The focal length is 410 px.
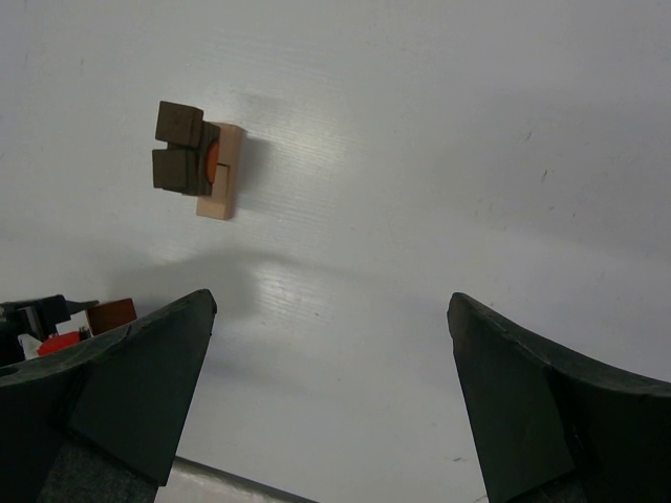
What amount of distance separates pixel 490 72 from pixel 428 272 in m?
0.18

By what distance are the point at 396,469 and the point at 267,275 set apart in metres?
0.23

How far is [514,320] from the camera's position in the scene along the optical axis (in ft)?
1.23

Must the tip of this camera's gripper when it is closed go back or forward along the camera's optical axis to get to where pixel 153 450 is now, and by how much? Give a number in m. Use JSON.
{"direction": "back", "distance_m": 0.043}

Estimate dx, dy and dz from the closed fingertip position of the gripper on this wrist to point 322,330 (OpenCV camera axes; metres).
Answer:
(-0.016, 0.061, 0.254)

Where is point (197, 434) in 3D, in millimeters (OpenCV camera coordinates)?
(-155, 197, 435)

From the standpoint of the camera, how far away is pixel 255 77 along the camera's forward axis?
1.269ft

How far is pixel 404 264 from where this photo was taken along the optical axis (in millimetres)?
384

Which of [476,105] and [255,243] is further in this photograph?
[255,243]

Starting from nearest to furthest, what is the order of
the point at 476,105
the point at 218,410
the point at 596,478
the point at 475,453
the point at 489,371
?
the point at 596,478 < the point at 489,371 < the point at 476,105 < the point at 475,453 < the point at 218,410

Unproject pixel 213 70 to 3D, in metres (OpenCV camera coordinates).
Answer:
(-0.125, -0.171, 0.392)

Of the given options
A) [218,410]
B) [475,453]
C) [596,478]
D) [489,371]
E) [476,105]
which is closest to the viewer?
[596,478]

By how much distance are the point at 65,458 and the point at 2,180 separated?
0.50 m

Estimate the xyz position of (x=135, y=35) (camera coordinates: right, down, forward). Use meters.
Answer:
(-0.204, -0.210, 0.400)

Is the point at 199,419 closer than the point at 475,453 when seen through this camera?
No

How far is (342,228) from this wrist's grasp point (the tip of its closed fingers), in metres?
0.24

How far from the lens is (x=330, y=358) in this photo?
0.40 m

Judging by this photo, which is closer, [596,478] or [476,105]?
[596,478]

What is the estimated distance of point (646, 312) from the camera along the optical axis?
14.05 inches

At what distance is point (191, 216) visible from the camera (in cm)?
41.1

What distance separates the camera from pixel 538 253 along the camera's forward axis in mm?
366

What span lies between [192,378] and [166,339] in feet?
0.08

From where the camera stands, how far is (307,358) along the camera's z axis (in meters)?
0.41

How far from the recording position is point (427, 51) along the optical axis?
1.187 ft

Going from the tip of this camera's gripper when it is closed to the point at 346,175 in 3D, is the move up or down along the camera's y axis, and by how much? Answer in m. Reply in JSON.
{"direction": "up", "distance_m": 0.087}

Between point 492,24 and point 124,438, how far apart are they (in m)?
0.39

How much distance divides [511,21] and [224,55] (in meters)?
0.26
